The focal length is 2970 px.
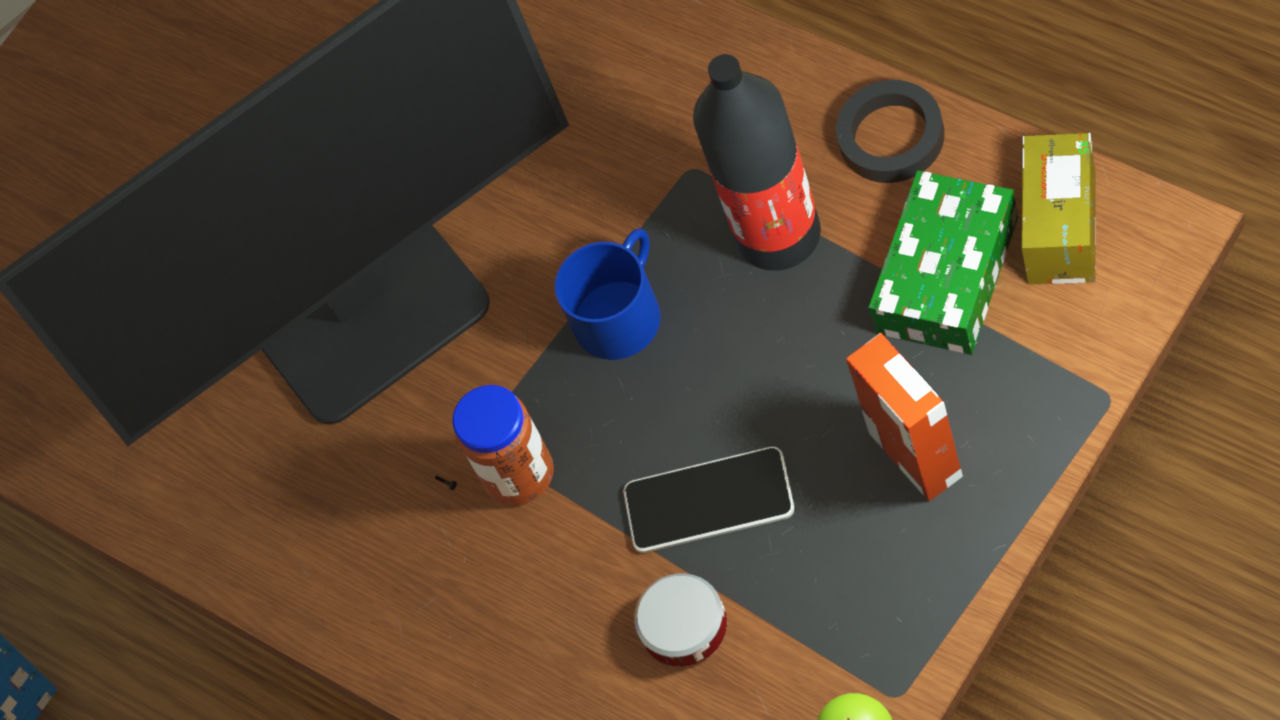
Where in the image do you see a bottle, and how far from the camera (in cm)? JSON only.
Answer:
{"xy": [756, 167], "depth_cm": 283.2}

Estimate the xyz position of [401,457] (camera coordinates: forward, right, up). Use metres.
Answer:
(2.996, -0.240, -0.098)

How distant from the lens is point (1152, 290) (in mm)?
2910

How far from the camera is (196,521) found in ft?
9.88

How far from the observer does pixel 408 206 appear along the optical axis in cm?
298.0

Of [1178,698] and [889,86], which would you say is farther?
[1178,698]

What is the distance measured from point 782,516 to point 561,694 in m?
0.27

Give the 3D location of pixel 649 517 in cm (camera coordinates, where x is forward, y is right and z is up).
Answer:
(289.9, 0.9, -15.4)

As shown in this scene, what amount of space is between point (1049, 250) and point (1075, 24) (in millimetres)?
1136

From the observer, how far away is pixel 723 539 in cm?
288.1

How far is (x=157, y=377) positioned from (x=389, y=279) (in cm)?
28.4

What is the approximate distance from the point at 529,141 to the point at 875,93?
358mm

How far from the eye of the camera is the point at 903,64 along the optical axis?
3.97 meters

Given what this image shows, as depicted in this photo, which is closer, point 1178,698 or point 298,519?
point 298,519

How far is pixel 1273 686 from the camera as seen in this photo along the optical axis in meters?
3.47

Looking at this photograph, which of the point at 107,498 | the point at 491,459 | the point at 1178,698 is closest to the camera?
the point at 491,459

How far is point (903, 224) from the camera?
2935 millimetres

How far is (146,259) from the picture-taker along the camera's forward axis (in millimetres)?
2789
